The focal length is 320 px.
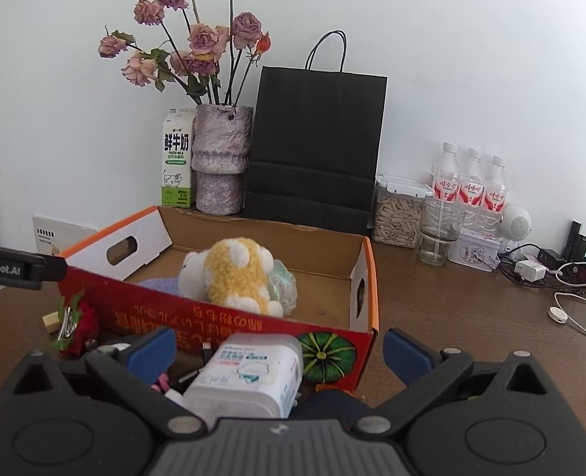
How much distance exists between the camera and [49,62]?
2.569 feet

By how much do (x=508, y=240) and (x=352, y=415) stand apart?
2.064ft

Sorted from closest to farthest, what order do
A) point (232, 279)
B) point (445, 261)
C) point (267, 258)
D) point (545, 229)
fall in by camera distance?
point (232, 279), point (267, 258), point (445, 261), point (545, 229)

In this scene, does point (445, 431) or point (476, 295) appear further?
point (476, 295)

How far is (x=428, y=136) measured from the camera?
2.130ft

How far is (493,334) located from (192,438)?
0.436 meters

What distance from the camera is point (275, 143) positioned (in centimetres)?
62.6

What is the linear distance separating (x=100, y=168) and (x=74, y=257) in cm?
71.2

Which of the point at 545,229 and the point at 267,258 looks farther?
the point at 545,229

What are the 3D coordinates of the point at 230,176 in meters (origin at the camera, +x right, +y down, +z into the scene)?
(-0.134, -0.134, 0.684)

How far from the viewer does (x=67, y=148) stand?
2.873ft

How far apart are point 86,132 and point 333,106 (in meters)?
0.784

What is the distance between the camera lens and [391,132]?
2.185ft

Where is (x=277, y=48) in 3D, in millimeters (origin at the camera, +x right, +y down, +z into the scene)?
(-33, -439, 656)

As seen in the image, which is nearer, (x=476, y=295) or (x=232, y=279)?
(x=232, y=279)

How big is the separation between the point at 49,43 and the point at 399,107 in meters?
1.198

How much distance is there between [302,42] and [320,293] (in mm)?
564

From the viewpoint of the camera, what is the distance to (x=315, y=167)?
0.621 meters

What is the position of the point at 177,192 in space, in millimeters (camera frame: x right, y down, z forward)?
(-270, -109, 724)

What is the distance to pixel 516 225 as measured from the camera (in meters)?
0.596

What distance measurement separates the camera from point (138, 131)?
2.629 ft

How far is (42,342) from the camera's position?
0.822 feet

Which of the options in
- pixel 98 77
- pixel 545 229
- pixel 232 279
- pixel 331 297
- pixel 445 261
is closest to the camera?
pixel 232 279
